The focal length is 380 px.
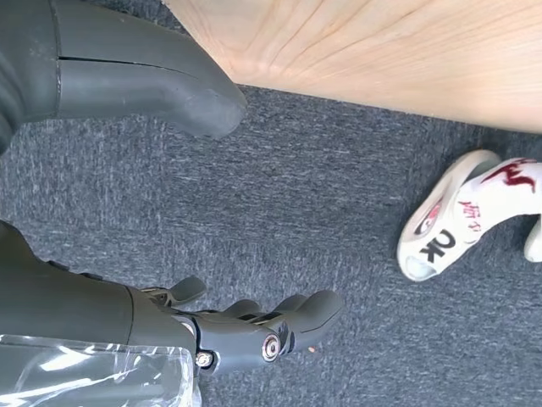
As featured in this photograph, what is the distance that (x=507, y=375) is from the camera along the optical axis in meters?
0.881

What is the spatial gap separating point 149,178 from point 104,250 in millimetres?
152

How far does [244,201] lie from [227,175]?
2.11 inches

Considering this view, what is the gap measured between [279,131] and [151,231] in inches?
10.81

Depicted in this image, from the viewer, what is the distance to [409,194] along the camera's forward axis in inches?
27.52

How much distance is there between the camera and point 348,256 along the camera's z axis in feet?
2.358

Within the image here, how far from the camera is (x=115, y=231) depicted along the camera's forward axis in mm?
628

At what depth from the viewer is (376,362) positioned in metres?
0.810

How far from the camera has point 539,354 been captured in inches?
34.53

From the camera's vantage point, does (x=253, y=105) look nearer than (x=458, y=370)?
Yes

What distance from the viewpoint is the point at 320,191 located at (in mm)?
669

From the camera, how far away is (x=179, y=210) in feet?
2.087

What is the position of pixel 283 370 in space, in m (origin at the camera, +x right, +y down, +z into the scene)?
(0.024, 0.343, 0.779)

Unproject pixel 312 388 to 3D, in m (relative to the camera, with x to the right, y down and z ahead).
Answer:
(0.086, 0.391, 0.805)

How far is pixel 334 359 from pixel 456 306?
10.69 inches

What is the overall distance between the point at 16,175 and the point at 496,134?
2.657 ft

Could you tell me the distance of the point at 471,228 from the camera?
0.655 m

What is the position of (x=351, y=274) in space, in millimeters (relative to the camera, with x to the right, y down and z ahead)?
(152, 134, 733)

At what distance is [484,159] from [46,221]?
0.738 metres
